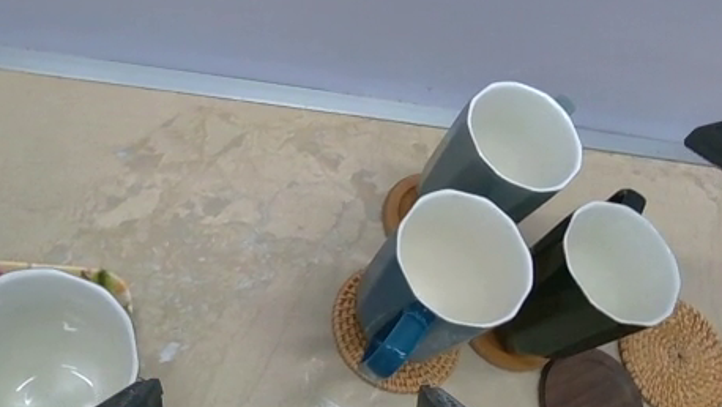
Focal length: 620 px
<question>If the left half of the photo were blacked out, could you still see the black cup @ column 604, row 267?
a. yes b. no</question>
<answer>a</answer>
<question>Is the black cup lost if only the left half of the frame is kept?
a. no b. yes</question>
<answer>b</answer>
